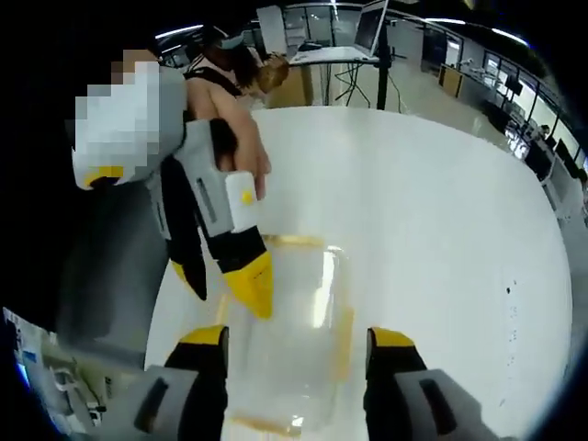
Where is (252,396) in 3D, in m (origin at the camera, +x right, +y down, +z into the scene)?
(-0.051, 0.191, 0.169)

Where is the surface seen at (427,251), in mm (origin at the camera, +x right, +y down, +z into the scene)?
(189, 21, 229)

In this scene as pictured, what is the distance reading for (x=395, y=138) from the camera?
36.0cm

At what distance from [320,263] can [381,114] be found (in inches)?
18.33

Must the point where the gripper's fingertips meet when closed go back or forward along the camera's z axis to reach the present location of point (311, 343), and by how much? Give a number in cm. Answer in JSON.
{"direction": "forward", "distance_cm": 7.0}

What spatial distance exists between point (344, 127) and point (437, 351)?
47.0 centimetres

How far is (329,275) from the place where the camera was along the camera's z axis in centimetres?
23.5

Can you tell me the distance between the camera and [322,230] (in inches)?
10.49

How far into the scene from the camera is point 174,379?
4.5 centimetres

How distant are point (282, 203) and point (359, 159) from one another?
17.2 cm

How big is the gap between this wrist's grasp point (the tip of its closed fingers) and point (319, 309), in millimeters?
95

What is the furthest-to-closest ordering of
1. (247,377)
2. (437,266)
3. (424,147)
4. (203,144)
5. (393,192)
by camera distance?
1. (424,147)
2. (393,192)
3. (437,266)
4. (247,377)
5. (203,144)

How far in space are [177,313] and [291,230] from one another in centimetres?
21.1

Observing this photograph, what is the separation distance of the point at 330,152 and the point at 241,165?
0.290 m

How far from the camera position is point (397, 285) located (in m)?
0.215

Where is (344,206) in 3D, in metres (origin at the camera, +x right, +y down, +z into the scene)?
(0.074, -0.045, 0.282)

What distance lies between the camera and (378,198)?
11.09 inches

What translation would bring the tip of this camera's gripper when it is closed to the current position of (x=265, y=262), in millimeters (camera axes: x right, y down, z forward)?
(-29, -39, -7)

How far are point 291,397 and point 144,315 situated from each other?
27.9 centimetres

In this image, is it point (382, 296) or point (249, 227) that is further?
point (382, 296)

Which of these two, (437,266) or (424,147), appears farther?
(424,147)

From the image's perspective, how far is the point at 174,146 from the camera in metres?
0.082

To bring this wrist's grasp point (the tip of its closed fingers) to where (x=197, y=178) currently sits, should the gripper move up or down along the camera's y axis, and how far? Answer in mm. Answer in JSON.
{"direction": "up", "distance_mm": 88}

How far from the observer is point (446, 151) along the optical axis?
33.1 cm

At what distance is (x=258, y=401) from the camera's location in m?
0.165

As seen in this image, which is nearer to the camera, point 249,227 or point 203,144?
point 203,144

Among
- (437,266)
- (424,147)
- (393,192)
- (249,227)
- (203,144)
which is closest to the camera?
(203,144)
